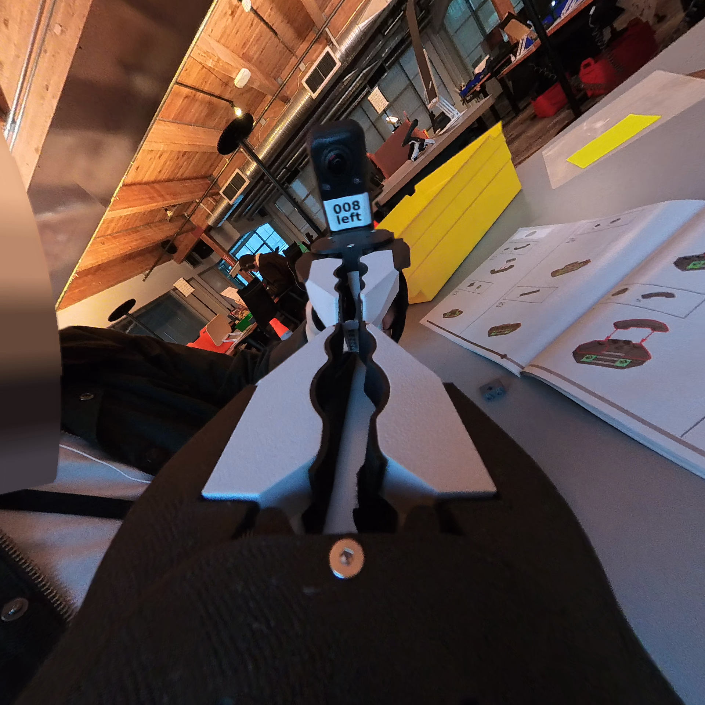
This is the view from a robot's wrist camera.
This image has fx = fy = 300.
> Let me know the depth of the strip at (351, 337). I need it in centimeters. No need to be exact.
15 cm
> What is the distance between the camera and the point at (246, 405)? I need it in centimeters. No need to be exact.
9 cm
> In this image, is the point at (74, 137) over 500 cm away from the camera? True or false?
false
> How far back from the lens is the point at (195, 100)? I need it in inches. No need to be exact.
163 in
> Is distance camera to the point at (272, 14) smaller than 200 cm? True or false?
false
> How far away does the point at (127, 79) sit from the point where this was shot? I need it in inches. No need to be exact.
96 in
